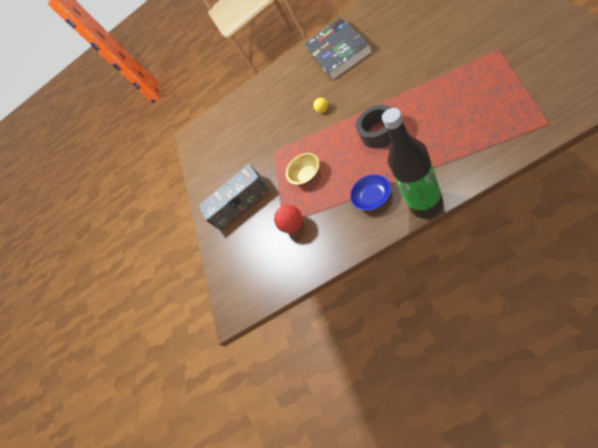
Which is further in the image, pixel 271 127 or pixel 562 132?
pixel 271 127

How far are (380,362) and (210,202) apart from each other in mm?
874

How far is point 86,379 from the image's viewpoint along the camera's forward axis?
2101 millimetres

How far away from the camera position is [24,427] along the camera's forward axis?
215.1cm

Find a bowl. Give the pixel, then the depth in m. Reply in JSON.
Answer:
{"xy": [370, 191], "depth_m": 0.948}

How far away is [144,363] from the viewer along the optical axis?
1.964 metres

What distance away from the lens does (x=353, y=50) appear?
46.69 inches

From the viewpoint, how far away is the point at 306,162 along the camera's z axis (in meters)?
1.086

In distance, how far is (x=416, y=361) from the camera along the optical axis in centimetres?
138.4

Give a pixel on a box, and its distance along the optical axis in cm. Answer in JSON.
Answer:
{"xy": [234, 197], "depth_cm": 107.9}

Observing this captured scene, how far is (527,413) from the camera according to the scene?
46.26 inches

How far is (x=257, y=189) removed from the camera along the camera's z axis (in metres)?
1.100

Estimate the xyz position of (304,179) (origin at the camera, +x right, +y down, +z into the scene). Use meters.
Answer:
(0.014, -0.124, 1.068)

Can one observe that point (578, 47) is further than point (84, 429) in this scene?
No

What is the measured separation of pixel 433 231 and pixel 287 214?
2.811 feet

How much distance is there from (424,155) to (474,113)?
32.0cm

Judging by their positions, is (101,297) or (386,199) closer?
(386,199)

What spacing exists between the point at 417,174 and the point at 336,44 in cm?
72.1

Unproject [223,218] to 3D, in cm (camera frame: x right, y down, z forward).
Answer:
(-21.9, -1.5, 111.5)
